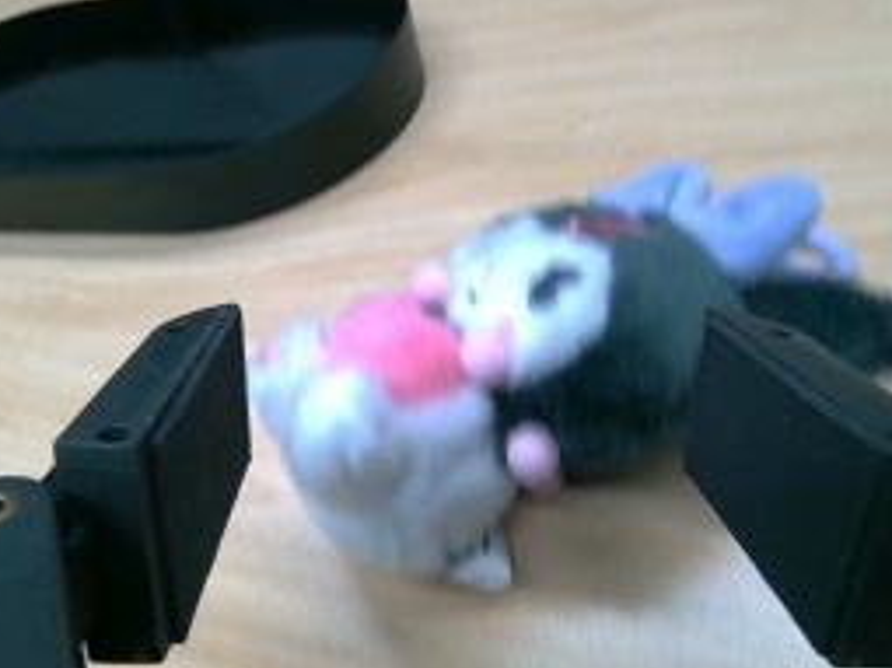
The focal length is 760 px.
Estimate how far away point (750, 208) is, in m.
0.151
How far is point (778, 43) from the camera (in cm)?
26.6
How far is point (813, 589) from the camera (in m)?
0.075
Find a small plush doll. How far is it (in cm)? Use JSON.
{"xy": [376, 414], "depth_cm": 13.3}
